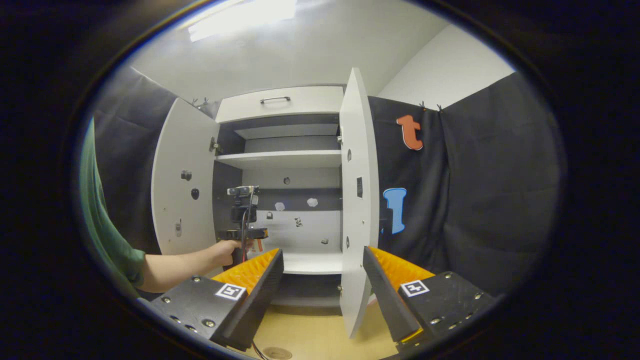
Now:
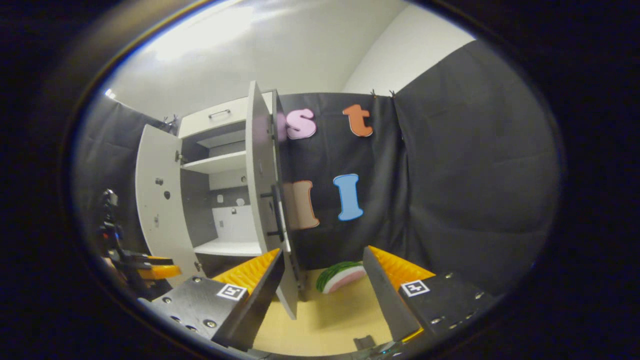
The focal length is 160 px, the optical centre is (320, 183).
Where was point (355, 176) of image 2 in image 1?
[403, 190]
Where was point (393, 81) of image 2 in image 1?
[436, 95]
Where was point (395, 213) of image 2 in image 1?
[432, 229]
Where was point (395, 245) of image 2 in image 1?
[425, 259]
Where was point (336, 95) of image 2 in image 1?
[387, 102]
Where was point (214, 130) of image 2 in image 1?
[264, 119]
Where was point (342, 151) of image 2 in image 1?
[394, 163]
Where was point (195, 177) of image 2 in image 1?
[228, 172]
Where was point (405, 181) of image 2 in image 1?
[445, 199]
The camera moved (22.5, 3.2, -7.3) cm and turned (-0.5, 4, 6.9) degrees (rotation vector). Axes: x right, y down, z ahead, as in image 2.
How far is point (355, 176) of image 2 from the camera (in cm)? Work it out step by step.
In image 1: (403, 190)
Lens distortion: too large to triangulate
Depth ≈ 98.6 cm
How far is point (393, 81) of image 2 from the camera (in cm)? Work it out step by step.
In image 1: (436, 95)
Lens distortion: too large to triangulate
Depth ≈ 112.1 cm
